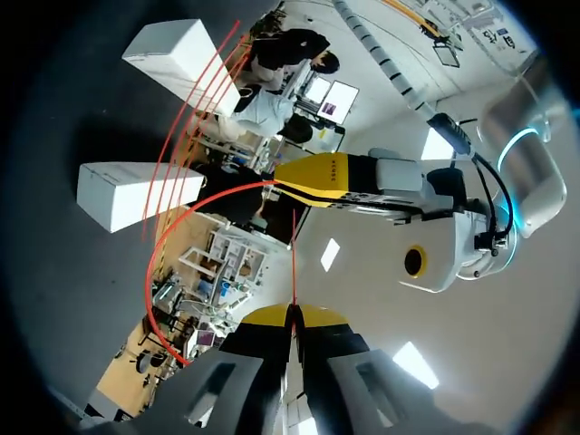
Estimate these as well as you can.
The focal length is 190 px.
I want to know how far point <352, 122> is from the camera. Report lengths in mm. 4734mm
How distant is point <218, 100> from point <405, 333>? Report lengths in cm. 209.6cm
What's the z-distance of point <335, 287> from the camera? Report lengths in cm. 311.3cm
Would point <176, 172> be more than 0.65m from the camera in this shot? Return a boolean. false
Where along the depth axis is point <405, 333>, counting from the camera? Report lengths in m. 1.381m
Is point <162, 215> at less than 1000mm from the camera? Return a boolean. false
